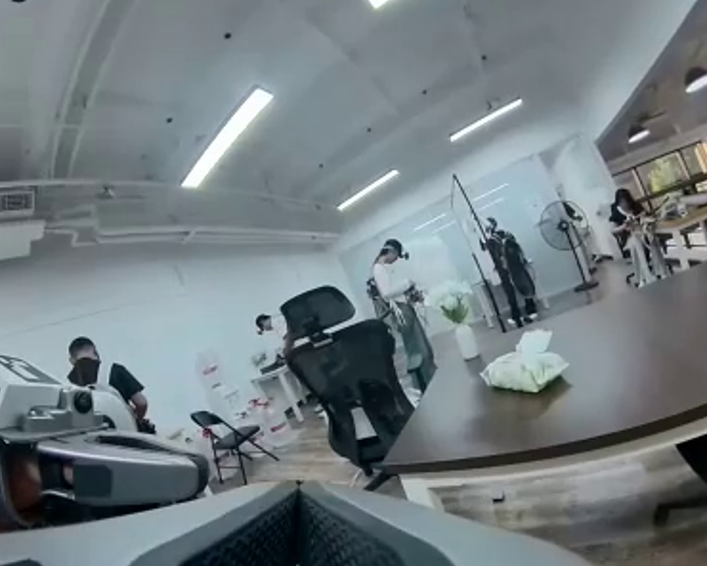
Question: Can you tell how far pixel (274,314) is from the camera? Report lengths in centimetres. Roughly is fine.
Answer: The camera is 445 centimetres from pixel (274,314).

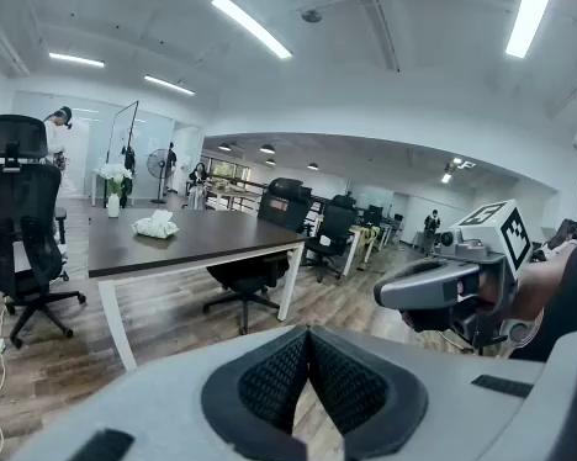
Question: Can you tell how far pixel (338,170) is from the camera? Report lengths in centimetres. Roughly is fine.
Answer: The camera is 448 centimetres from pixel (338,170).

